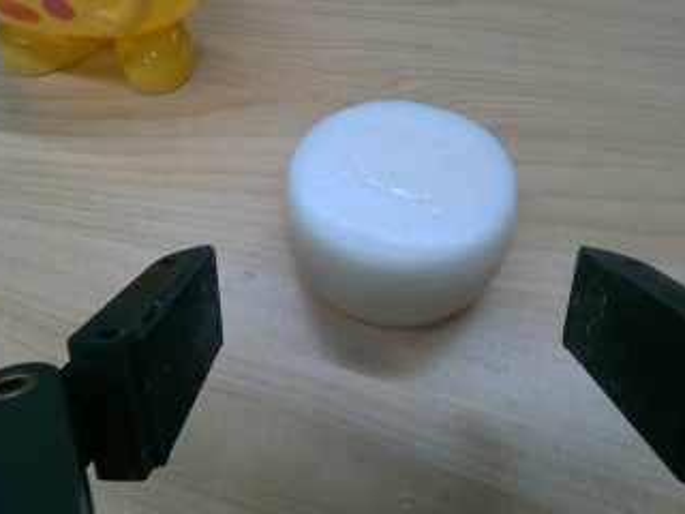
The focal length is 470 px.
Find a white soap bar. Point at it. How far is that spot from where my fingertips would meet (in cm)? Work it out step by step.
Where the fingertips would meet: at (391, 283), depth ~ 11.2 cm
White soap bar: at (401, 187), depth ~ 12.1 cm
Ahead = object depth - fingertip depth = 12.1 - 11.2 = 0.9 cm
Right of the fingertips ~ 0.3 cm
Down from the fingertips ~ -2.4 cm
Total distance = sqrt(ahead**2 + right**2 + down**2) = sqrt(0.9**2 + 0.3**2 + (-2.4)**2) = 2.6 cm
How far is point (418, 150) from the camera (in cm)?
12.8
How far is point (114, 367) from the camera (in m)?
0.062
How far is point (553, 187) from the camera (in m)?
0.169
